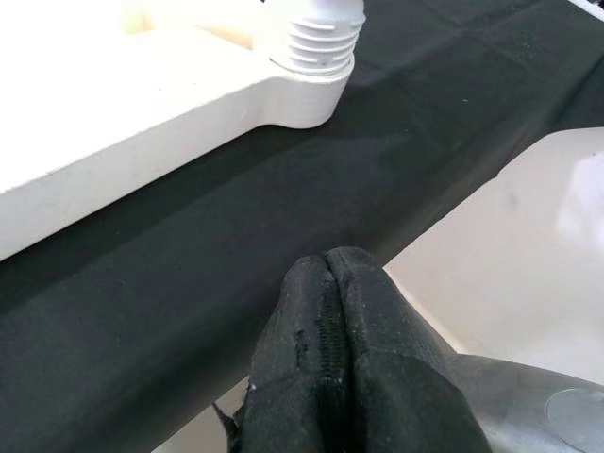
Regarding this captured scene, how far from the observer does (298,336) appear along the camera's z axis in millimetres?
64

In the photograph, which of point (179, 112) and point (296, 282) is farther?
point (179, 112)

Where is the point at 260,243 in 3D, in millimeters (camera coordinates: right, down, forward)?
(-22, 7, 184)

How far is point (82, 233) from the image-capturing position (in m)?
0.175

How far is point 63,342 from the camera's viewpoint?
0.148m

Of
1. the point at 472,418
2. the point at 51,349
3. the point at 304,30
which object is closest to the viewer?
the point at 472,418

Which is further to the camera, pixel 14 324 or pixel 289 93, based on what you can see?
pixel 289 93

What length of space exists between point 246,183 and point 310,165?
38 mm

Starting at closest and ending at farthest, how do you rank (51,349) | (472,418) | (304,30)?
(472,418) → (51,349) → (304,30)

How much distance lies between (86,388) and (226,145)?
134 mm

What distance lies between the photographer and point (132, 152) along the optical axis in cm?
17.2

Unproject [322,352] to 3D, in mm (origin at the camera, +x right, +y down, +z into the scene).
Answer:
(3, 20, 62)

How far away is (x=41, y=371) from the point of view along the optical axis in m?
0.141

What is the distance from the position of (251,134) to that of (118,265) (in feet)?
0.340

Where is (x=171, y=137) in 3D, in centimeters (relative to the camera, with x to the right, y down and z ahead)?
(-6.4, -4.4, 18.4)

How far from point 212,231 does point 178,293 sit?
34 millimetres

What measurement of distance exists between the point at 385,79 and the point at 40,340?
0.816 ft

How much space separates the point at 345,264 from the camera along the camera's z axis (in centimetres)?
8.5

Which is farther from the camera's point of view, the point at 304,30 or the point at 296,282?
the point at 304,30

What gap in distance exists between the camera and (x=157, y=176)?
7.53 inches

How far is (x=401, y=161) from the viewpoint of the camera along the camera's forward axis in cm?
23.2

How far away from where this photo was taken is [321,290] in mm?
75

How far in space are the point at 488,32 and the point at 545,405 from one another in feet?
1.006
